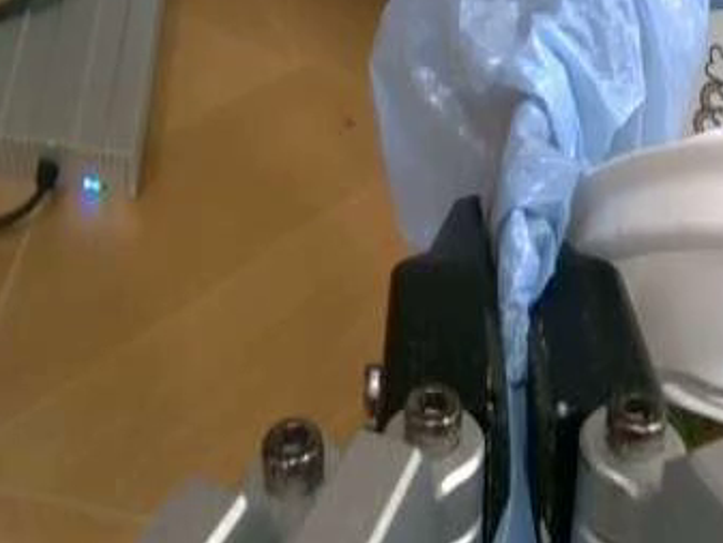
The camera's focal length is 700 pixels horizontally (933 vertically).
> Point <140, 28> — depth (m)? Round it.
Roughly 0.71 m.
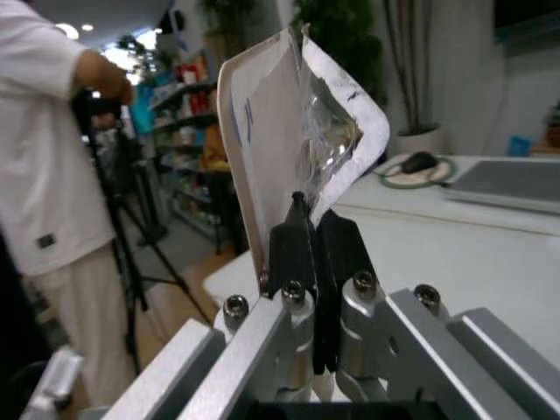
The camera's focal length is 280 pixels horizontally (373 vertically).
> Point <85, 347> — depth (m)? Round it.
Roughly 1.04 m.
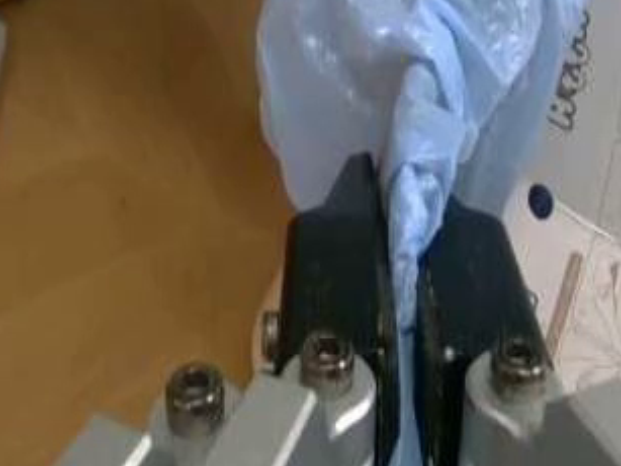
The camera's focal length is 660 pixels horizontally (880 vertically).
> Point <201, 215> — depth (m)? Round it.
Roughly 1.05 m.
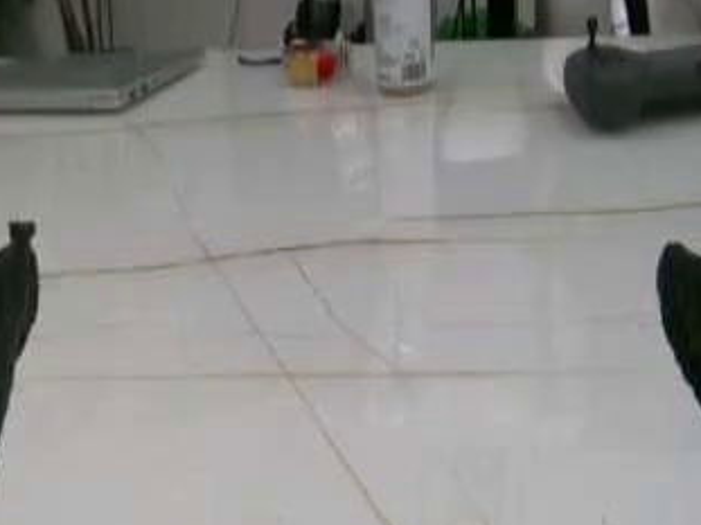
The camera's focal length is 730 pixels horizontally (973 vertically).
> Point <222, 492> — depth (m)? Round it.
Roughly 0.28 m.
